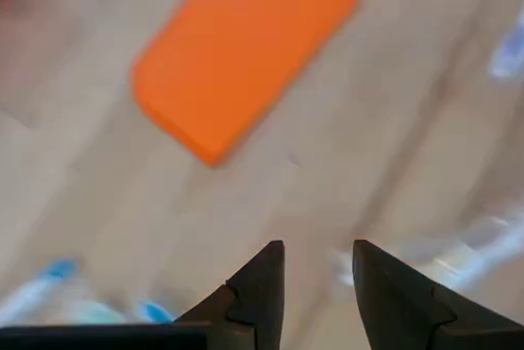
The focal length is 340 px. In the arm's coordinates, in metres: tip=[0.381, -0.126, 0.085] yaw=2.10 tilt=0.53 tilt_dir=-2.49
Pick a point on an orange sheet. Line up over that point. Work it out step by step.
Orange sheet: at (219, 64)
Where the gripper would land: (313, 253)
Error right in the picture ≈ -0.060 m
Error up in the picture ≈ 0.125 m
Picture right, in the arm's axes = (cos(yaw), sin(yaw)) = (cos(2.10), sin(2.10)) = (-0.505, 0.863)
Picture up, in the arm's axes = (-sin(yaw), cos(yaw)) = (-0.863, -0.505)
Move = error right * picture right + error up * picture up = -0.060 * (-0.505, 0.863) + 0.125 * (-0.863, -0.505) = (-0.078, -0.115) m
Goal = tip + move = (0.381, -0.126) + (-0.078, -0.115) = (0.303, -0.241) m
Distance to move = sqrt((-0.078)^2 + (-0.115)^2) = 0.139 m
Lined up before the move (within 0.02 m)? 0.139 >= 0.02, so no
